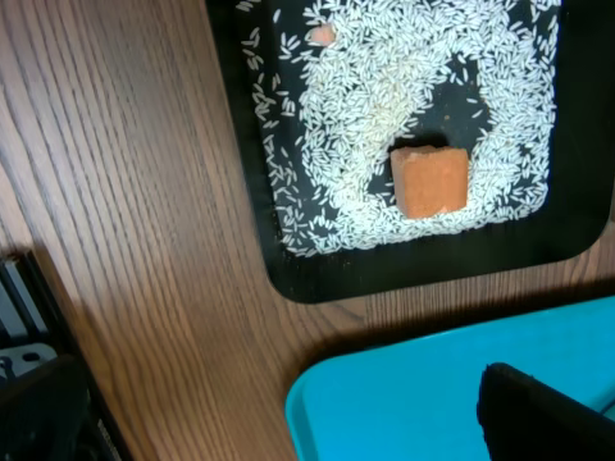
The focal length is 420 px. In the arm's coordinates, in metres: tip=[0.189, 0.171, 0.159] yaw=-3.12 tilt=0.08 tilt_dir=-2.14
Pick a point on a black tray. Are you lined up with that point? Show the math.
Black tray: pixel (542, 238)
Spot straight below the gripper: (271, 183)
Gap right in the image ~ 0.172 m
Gap up in the image ~ -0.036 m
Image right, in the arm's axes = (cos(yaw), sin(yaw)) = (cos(-3.12), sin(-3.12)) = (-1.000, -0.022)
Image up, in the arm's axes = (-sin(yaw), cos(yaw)) = (0.022, -1.000)
Move = gap right * image right + gap up * image up = 0.172 * (-1.000, -0.022) + (-0.036) * (0.022, -1.000) = (-0.173, 0.032) m
New position = tip + move = (0.189, 0.171) + (-0.173, 0.032) = (0.016, 0.203) m
Distance to move = sqrt((-0.173)**2 + 0.032**2) = 0.176 m
Lined up (within 0.02 m)? 0.176 >= 0.02, so no
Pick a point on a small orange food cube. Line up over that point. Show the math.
Small orange food cube: pixel (431, 168)
Spot straight below the gripper: (271, 183)
Gap right in the image ~ 0.085 m
Gap up in the image ~ 0.014 m
Image right, in the arm's axes = (cos(yaw), sin(yaw)) = (cos(-3.12), sin(-3.12)) = (-1.000, -0.022)
Image up, in the arm's axes = (-sin(yaw), cos(yaw)) = (0.022, -1.000)
Move = gap right * image right + gap up * image up = 0.085 * (-1.000, -0.022) + 0.014 * (0.022, -1.000) = (-0.085, -0.016) m
New position = tip + move = (0.189, 0.171) + (-0.085, -0.016) = (0.104, 0.155) m
Distance to move = sqrt((-0.085)**2 + (-0.016)**2) = 0.086 m
Already lined up (within 0.02 m)? 0.086 >= 0.02, so no
